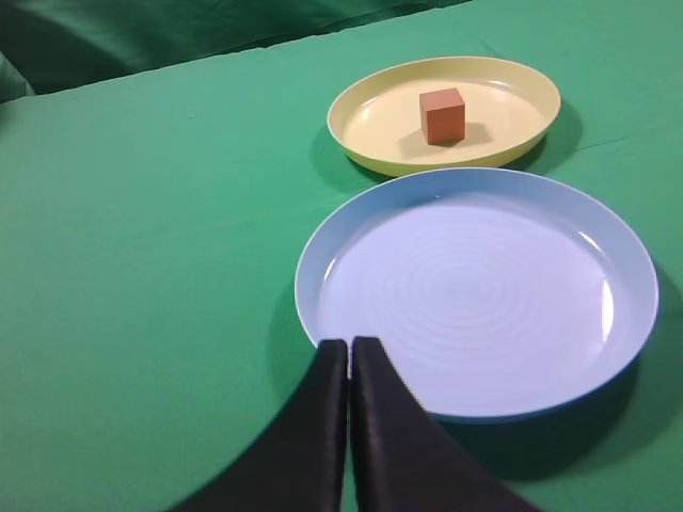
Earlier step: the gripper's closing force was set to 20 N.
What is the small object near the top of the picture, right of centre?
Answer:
It is a small reddish-brown block.
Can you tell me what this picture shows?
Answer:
A dark gripper reaches over a green surface holding a pale blue plate and a yellow plate with a small reddish-brown block on it.
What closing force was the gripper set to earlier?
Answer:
The gripper's closing force was set to 20 N.
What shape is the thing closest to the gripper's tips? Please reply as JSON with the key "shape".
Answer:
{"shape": "round"}
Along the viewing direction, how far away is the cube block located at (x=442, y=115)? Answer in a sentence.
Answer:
It's about 0.438 m away.
